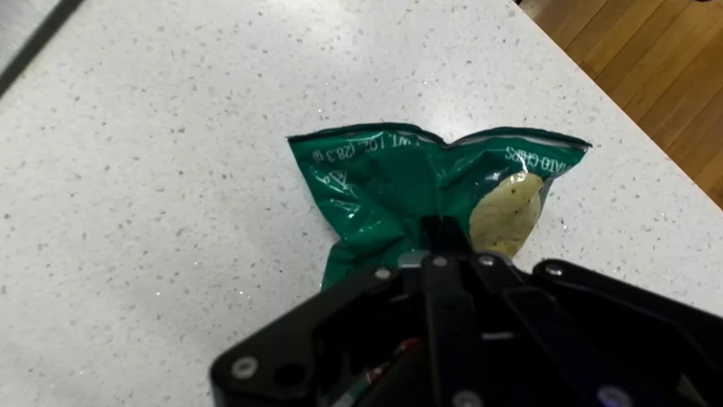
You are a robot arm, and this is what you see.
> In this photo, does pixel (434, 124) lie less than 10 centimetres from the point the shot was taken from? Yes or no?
no
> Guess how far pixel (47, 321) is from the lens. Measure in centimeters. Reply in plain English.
It's roughly 21.2 centimetres from the lens.
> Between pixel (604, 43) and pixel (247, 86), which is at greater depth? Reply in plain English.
Pixel (604, 43) sits farther back.
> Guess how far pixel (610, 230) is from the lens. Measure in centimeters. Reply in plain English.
It's 23.5 centimetres away.
